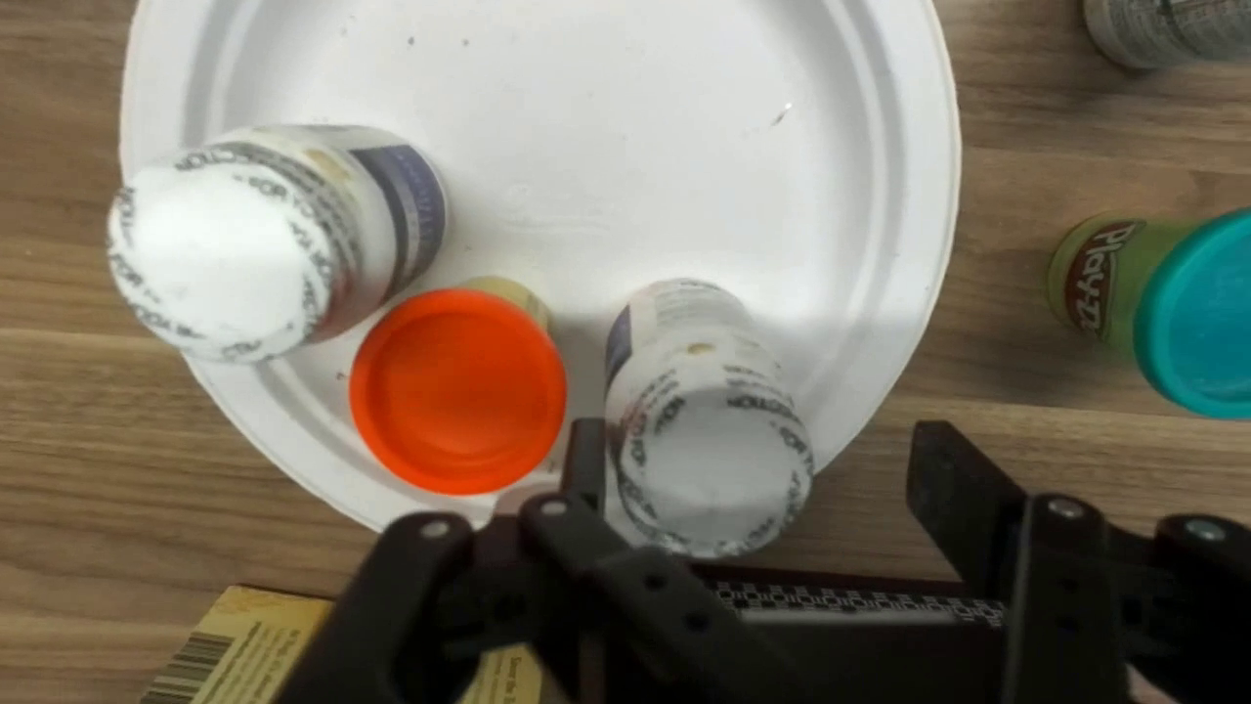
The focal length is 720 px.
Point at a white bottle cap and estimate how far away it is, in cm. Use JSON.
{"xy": [232, 272], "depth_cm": 12.8}
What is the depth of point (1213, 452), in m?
0.24
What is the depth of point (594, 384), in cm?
22.7
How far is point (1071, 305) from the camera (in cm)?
20.8
